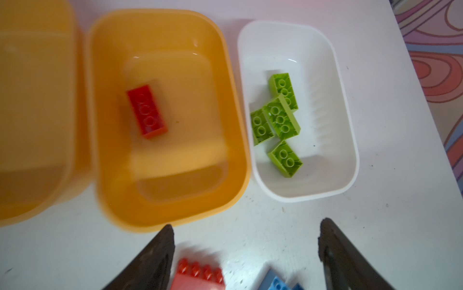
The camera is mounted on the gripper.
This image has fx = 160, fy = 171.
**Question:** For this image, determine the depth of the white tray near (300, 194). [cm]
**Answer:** Relative to the camera, the white tray near (300, 194) sits at a depth of 21.1 centimeters.

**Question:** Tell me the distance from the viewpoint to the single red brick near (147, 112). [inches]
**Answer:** The estimated depth of the single red brick near (147, 112) from the camera is 8.6 inches.

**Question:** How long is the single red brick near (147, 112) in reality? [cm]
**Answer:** The physical length of the single red brick near (147, 112) comes to roughly 6.6 centimeters.

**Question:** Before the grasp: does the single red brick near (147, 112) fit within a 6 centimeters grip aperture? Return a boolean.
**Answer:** True

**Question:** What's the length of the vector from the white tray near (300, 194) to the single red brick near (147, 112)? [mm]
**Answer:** The 3D distance between the white tray near (300, 194) and the single red brick near (147, 112) comes to 228 millimeters.

